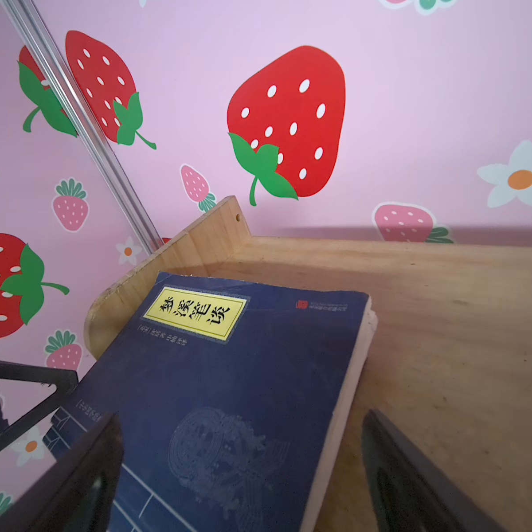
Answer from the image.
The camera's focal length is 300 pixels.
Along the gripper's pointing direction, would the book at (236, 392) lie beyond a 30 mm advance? yep
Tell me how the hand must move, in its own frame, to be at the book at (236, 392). left by 2 mm, down by 42 mm, forward by 50 mm
